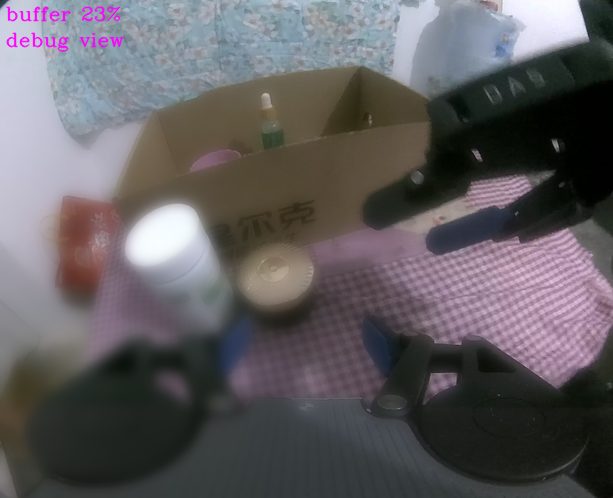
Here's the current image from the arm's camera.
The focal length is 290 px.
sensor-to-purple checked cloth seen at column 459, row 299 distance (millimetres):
232
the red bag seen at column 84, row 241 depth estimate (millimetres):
593
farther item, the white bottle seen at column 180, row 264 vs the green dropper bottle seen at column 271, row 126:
green dropper bottle
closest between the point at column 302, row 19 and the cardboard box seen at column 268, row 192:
cardboard box seen at column 268, row 192
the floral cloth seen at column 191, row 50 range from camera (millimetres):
721
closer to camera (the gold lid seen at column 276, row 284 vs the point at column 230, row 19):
gold lid seen at column 276, row 284
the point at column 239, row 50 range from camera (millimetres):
767
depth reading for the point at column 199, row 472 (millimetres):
39
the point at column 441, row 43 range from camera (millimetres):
843
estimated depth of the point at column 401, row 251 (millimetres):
273
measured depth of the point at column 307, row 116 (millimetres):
402
